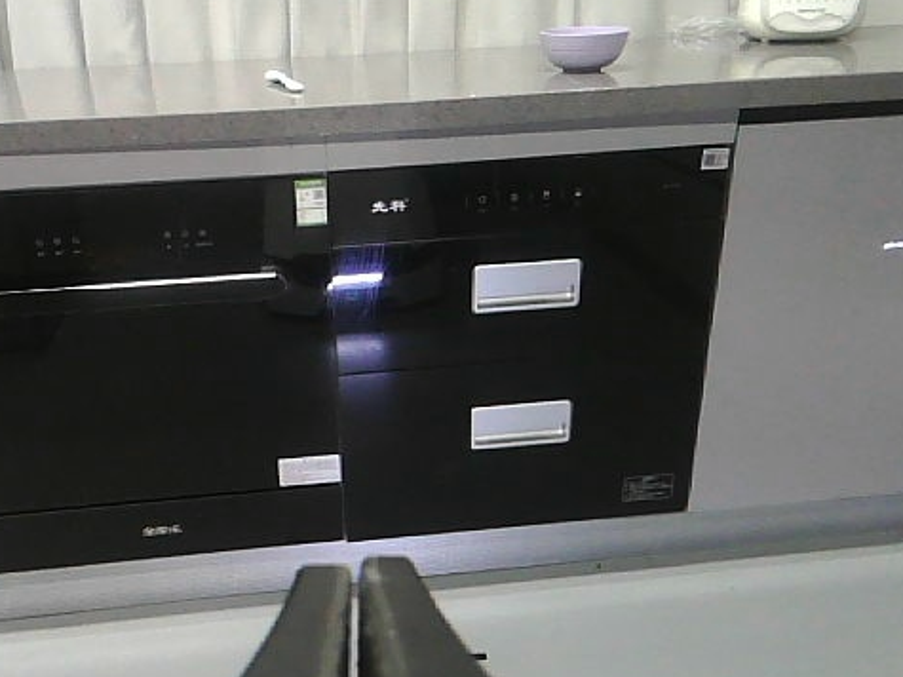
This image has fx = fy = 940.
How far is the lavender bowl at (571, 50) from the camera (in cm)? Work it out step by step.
Physical size ≈ 12.3 cm
Opposite edges: (544, 50), (622, 50)
Size in the image = 622 − 544 = 78 px
Distance from the camera = focal length × physical size ÷ size in the image = 940 × 12.3 ÷ 78 = 148.2 cm
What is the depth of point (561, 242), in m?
1.40
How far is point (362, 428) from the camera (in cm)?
151.1
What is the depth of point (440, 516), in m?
1.61
